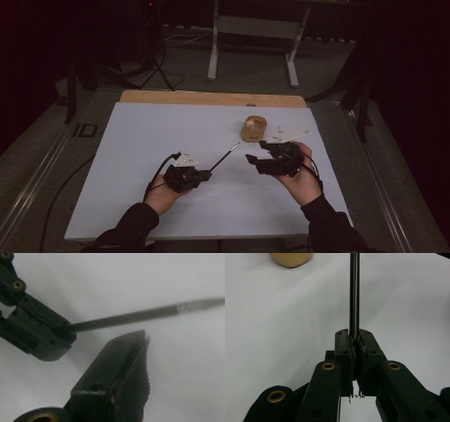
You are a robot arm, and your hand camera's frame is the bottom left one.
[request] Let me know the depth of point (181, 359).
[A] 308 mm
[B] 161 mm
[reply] [A]
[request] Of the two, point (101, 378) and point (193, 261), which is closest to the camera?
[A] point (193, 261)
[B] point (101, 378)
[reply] [B]
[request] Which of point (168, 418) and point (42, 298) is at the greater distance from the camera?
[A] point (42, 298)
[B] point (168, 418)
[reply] [A]
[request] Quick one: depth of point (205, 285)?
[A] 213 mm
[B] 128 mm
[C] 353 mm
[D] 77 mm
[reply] [C]
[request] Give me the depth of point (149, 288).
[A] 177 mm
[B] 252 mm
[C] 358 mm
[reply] [C]
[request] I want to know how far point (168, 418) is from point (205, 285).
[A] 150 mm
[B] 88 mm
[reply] [A]
